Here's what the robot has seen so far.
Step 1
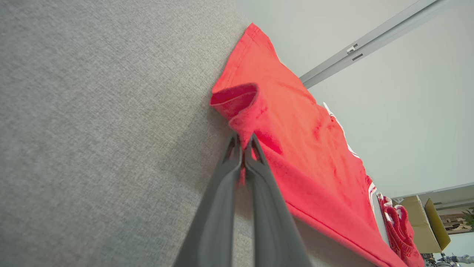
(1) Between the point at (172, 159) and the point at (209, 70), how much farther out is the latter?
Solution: My estimate is 57 millimeters.
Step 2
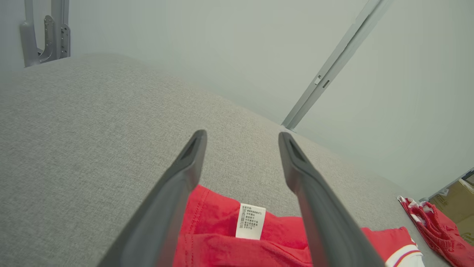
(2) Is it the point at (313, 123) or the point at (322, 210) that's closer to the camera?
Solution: The point at (322, 210), I think.
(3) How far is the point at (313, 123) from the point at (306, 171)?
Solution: Roughly 773 millimeters in a straight line.
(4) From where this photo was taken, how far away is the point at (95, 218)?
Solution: It's roughly 154 millimeters from the lens.
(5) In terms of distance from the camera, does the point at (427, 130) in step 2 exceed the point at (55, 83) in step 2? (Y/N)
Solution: Y
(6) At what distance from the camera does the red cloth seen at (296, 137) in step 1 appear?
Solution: Roughly 228 millimeters.
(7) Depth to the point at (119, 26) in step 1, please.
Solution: I'd say 128 millimeters.
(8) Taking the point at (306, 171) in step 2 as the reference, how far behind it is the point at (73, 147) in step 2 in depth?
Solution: by 108 millimeters
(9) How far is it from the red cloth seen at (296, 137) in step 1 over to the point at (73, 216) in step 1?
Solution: About 213 millimeters, straight-line.
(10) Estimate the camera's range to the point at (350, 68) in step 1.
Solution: Its depth is about 639 millimeters.
